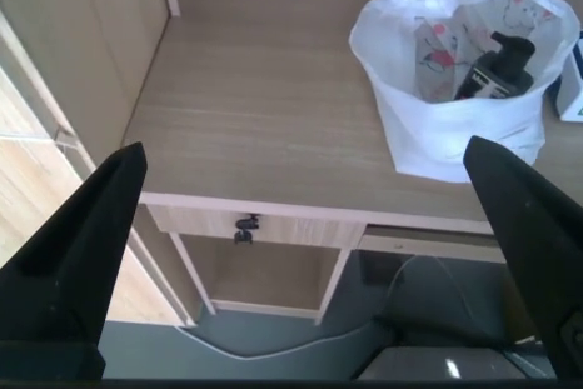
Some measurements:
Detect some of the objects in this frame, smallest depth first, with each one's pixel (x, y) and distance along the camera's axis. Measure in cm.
black pump bottle: [502, 74], 44.5 cm
wooden drawer cabinet: [280, 229], 54.8 cm
wooden drawer cabinet: [265, 278], 101.8 cm

